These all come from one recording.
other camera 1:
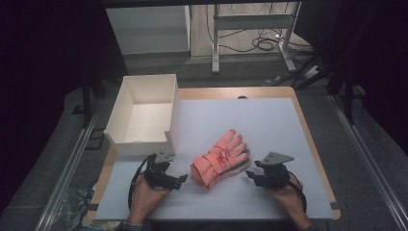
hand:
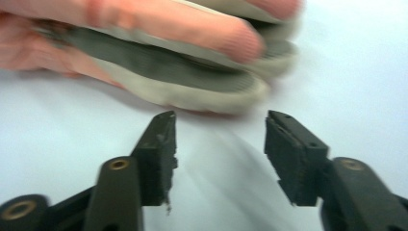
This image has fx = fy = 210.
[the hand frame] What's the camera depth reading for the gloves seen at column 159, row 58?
12.9cm.
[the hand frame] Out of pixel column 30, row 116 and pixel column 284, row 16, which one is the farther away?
Pixel column 30, row 116 is the farther one.
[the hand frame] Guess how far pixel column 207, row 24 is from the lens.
9.7cm or so.
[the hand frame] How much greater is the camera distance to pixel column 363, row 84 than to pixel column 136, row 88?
Something like 2.4cm.
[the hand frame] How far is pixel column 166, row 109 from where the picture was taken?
The depth is 14.6cm.
